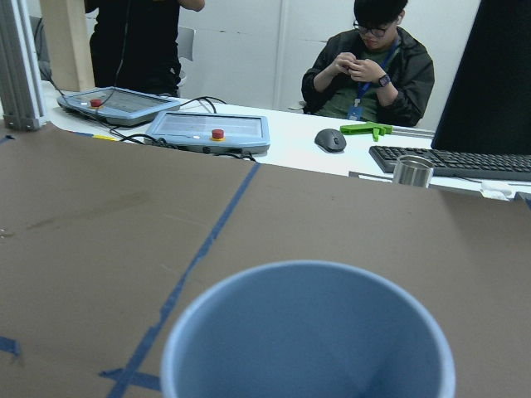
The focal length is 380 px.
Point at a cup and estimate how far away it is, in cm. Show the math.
Position in the image: (413, 170)
Endpoints: (395, 168), (432, 172)
Size in pixels = √((432 − 395)² + (172 − 168)²) = 37 px
Real size ≈ 5.7 cm
Distance = focal length × real size / size in pixels = 380 × 5.7 / 37 = 58.5 cm
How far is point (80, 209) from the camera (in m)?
0.449
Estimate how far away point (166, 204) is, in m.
0.477
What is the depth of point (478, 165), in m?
0.907
